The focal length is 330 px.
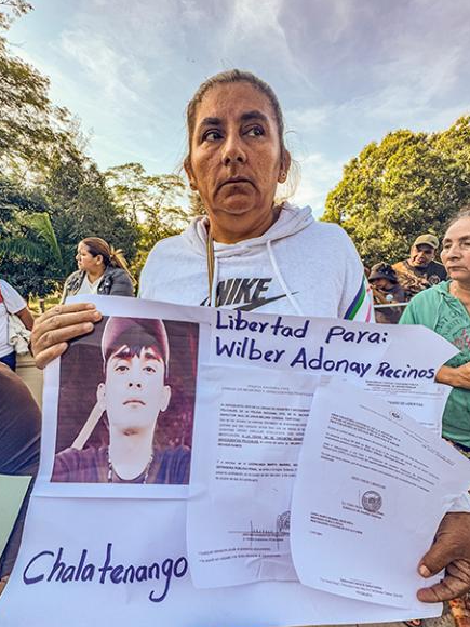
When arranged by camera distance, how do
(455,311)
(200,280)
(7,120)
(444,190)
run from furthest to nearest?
(444,190)
(7,120)
(455,311)
(200,280)

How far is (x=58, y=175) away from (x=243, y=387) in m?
15.9

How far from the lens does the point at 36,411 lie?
1033 mm

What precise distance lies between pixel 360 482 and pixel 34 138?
1585 centimetres

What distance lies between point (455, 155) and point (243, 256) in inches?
743

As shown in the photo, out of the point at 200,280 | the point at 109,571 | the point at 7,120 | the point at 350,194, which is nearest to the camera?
the point at 109,571

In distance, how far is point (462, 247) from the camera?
1675mm

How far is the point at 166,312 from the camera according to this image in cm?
66

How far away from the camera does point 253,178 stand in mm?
933

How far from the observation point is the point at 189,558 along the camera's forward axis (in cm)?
65

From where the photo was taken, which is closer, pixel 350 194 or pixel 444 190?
pixel 444 190

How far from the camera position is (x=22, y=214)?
10704 millimetres

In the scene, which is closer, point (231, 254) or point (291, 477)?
point (291, 477)

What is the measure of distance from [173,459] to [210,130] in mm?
884

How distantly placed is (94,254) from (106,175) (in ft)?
47.3

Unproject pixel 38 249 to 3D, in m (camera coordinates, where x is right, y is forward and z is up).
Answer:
(-6.20, 10.48, 2.01)

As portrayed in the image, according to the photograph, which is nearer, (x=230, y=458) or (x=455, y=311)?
(x=230, y=458)

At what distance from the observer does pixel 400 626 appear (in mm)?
1612

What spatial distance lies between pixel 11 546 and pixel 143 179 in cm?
1994

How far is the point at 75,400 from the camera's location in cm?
65

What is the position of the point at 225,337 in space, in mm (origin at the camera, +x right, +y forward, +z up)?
(-20, 680, -51)

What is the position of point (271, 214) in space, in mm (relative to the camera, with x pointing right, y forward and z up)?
(113, 1033, 304)

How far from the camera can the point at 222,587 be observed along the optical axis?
0.67 metres
